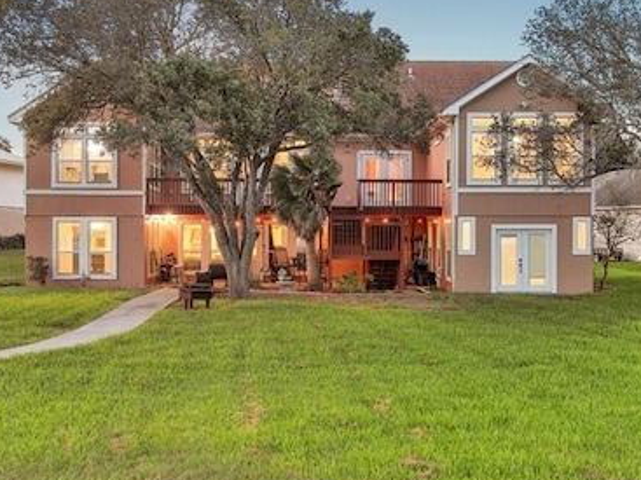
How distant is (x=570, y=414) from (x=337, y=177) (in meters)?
13.7

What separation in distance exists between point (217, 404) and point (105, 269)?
15701 millimetres

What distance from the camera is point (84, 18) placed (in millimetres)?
15318

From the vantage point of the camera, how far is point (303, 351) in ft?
34.0

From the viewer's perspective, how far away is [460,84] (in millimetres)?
25221

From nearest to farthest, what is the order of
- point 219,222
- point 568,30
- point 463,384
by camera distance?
point 463,384
point 568,30
point 219,222

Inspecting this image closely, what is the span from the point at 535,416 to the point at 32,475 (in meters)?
4.57

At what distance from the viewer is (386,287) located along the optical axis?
21.6 meters

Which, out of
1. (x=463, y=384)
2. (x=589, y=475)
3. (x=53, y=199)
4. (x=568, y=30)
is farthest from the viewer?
(x=53, y=199)

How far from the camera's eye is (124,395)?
302 inches

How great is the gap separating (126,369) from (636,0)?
486 inches

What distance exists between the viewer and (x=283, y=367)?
9.24m

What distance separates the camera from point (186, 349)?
1054cm

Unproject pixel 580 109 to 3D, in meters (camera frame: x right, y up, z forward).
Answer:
(6.08, 3.06, 16.10)

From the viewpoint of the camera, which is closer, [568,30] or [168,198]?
[568,30]

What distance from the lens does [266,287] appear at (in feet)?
70.9

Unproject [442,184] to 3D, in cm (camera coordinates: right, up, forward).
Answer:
(390, 178, 2195)

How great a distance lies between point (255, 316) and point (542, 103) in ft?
36.0

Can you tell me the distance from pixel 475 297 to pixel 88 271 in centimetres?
1201

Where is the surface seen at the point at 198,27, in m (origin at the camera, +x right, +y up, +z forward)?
(-2.90, 5.04, 16.21)

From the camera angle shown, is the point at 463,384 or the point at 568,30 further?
the point at 568,30

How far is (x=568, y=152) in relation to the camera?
17.0m

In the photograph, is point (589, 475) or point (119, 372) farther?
point (119, 372)
